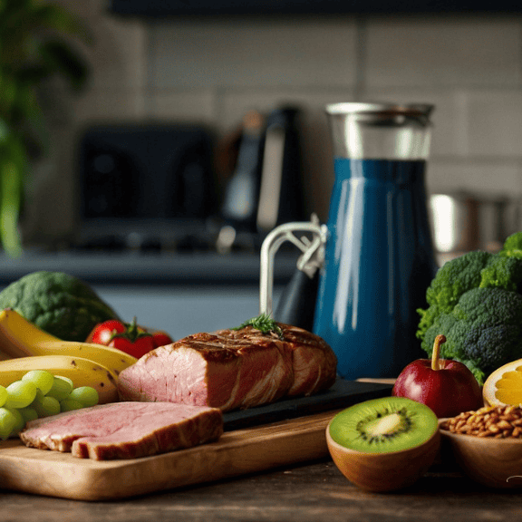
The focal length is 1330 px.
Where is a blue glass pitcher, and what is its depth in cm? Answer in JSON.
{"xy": [369, 238], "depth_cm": 112.8}
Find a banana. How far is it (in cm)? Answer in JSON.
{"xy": [47, 364], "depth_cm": 102.7}
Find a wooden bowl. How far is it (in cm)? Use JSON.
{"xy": [513, 456], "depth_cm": 85.9}
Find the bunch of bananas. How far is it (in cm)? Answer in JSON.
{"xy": [44, 355], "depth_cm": 108.4}
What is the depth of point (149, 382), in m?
1.02
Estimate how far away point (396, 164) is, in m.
1.12
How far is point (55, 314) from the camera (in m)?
1.20
